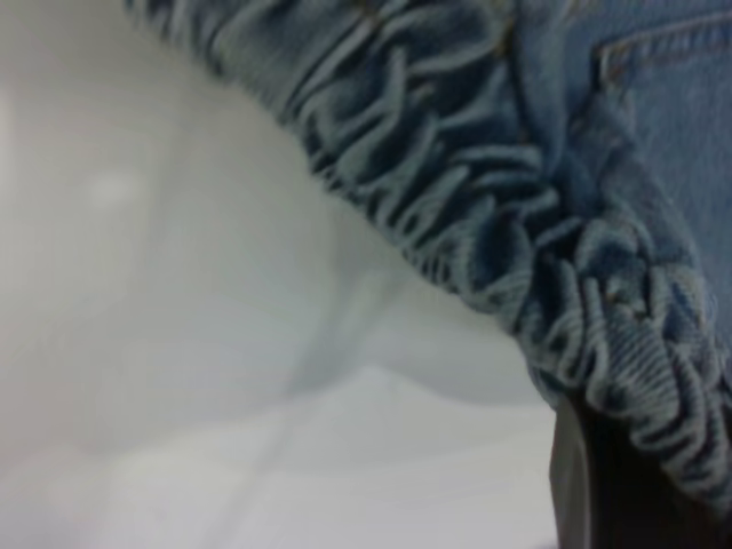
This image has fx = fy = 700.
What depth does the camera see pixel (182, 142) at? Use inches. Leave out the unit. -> 8.1
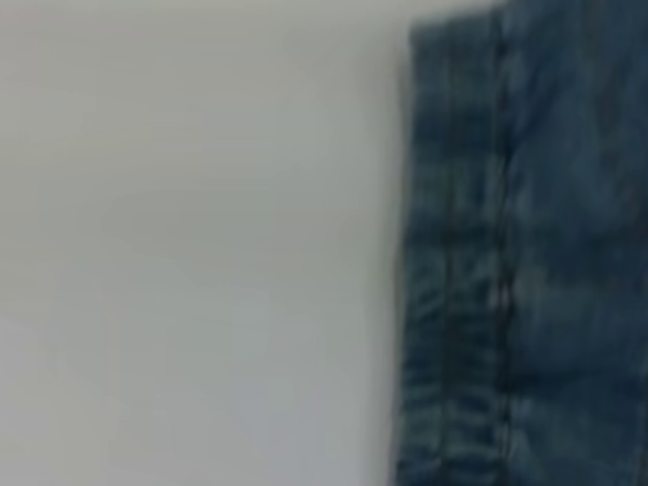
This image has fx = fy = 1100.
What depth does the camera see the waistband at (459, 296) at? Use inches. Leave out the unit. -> 17.3
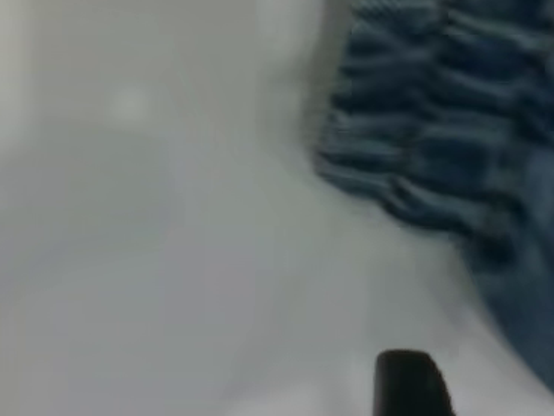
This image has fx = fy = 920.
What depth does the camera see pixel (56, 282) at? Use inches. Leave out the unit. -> 7.8
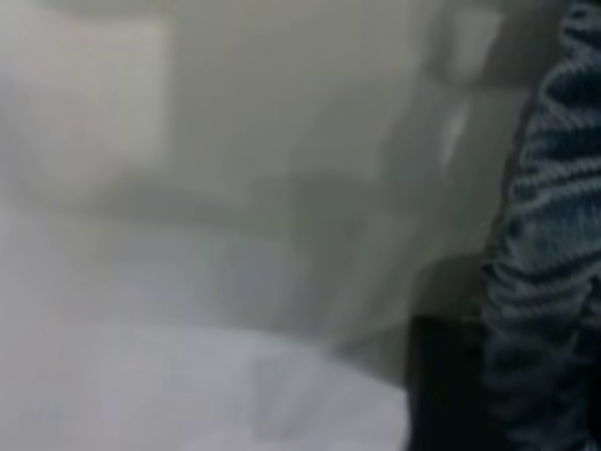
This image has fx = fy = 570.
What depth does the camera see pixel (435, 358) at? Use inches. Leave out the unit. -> 4.2
